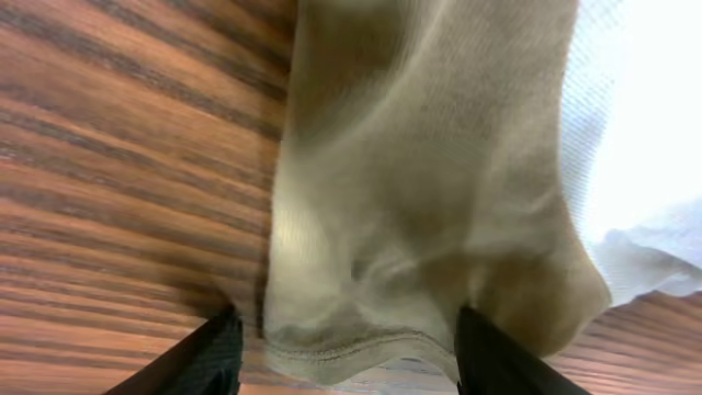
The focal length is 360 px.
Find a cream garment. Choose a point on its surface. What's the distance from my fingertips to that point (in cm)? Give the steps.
Where the fingertips would meet: pixel (348, 324), depth ~ 9.5 cm
Cream garment: pixel (422, 226), depth ~ 8.4 cm
Forward = object depth - fingertip depth = 8.4 - 9.5 = -1.1 cm
Right of the fingertips ~ 1.8 cm
Down from the fingertips ~ -2.7 cm
Distance = sqrt(forward**2 + right**2 + down**2) = sqrt((-1.1)**2 + 1.8**2 + (-2.7)**2) = 3.4 cm
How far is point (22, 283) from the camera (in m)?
0.077
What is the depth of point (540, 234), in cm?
9.2
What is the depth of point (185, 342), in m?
0.072
